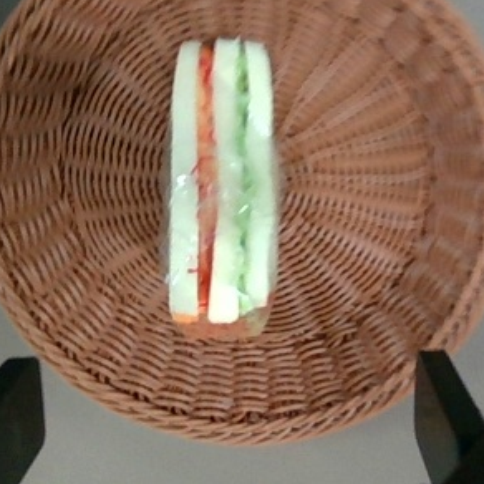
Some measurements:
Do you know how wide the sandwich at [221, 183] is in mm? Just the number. 51
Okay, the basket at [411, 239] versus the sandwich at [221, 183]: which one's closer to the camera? sandwich
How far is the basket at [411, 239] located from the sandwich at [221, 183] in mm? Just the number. 139
